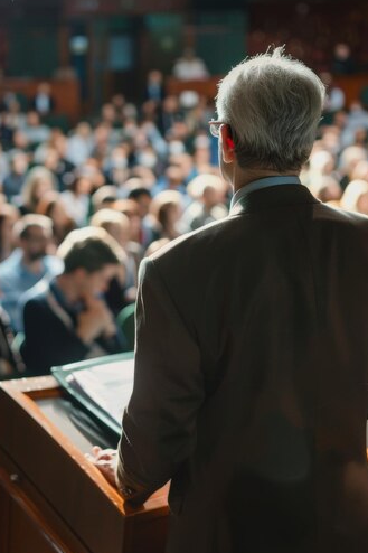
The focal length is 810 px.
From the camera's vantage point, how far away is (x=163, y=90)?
14.0 m

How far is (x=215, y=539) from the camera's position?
1.23 meters

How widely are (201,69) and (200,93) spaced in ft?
3.07

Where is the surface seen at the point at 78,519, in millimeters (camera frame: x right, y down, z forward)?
(-181, 420, 1387)

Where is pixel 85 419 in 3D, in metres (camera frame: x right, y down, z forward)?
(-0.19, 0.27, 1.54)

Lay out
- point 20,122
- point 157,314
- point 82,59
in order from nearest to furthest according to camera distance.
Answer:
point 157,314 → point 20,122 → point 82,59

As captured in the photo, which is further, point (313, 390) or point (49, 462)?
point (49, 462)

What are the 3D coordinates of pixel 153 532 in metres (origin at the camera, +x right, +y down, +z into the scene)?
(-0.05, 0.41, 1.30)

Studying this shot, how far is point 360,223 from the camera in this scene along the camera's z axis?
1.27m

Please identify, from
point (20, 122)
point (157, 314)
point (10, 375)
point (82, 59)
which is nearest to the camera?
point (157, 314)

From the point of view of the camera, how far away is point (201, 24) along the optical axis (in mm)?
15423

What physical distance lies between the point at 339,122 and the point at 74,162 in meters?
3.58

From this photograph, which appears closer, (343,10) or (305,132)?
(305,132)

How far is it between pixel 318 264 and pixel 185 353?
0.80ft

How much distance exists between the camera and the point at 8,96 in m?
12.9

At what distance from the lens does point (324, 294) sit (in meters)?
1.22

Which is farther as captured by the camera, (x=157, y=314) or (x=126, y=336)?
(x=126, y=336)

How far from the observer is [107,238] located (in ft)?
11.0

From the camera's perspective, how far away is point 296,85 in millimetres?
1205

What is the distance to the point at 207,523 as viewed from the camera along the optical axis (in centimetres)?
123

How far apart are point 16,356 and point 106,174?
210 inches

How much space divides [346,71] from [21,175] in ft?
24.8

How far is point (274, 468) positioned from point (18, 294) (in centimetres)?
344
